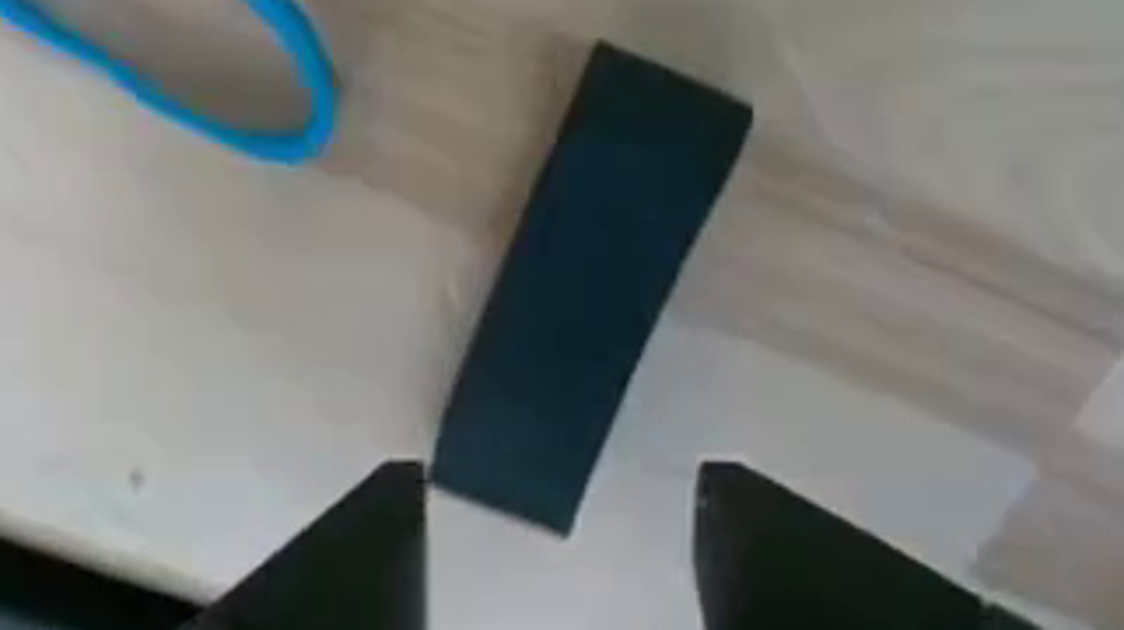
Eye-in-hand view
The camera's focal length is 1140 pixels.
object length the black strip at <586, 281>: 5.8 cm
the black strip at <586, 281> measured width: 2.0 cm
depth of the black strip at <586, 281>: 13.3 cm
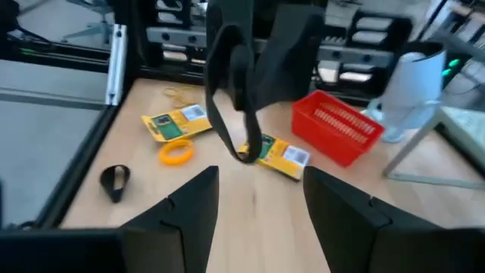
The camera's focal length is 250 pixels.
the black clip at <114, 180> measured width: 3.5 cm
depth of the black clip at <114, 180>: 32.9 cm
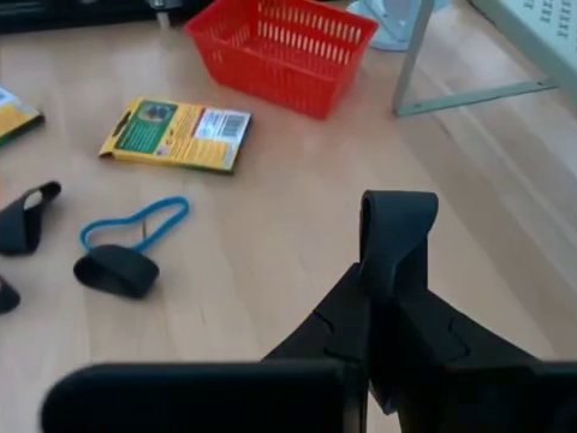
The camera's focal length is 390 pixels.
depth of the yellow printed packet at <177, 130>: 33.0 cm
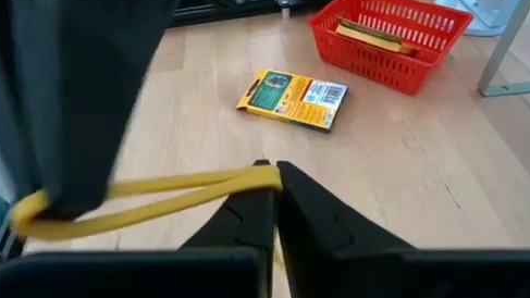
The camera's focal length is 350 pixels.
depth of the yellow printed packet at <294, 98>: 40.4 cm
